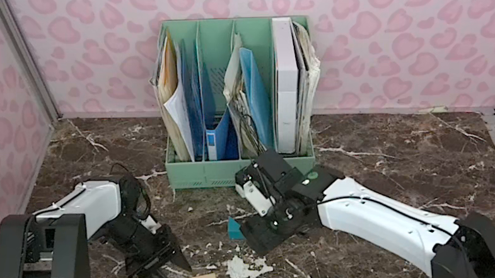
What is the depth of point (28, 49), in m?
1.10
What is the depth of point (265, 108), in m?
1.08
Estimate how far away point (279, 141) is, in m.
1.09
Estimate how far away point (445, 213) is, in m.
1.04
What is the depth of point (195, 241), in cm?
100.2
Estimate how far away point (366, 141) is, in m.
1.18
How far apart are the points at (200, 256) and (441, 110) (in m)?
0.75
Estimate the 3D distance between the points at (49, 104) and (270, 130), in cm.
58.9
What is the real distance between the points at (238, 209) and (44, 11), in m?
0.61
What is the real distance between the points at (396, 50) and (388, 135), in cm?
20.9
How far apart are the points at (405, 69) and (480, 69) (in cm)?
18.7
